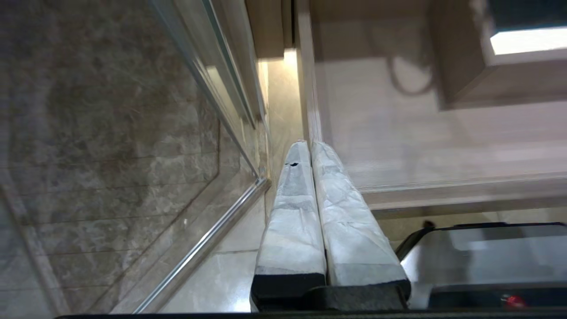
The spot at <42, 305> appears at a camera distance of 63.9 centimeters.
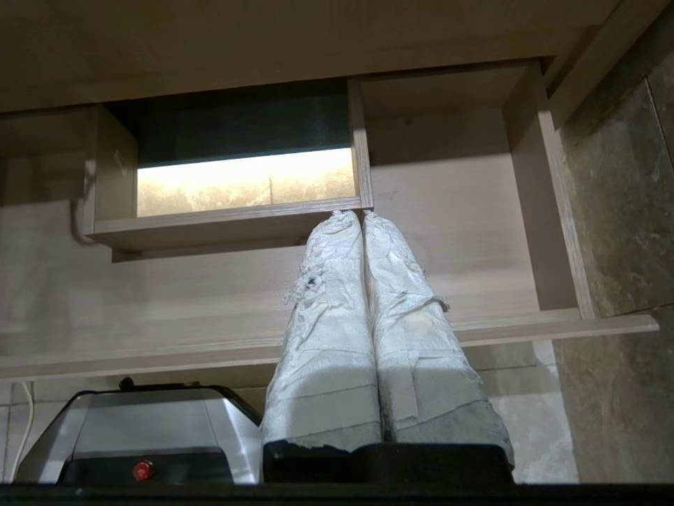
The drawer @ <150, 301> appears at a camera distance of 69.5 centimeters.
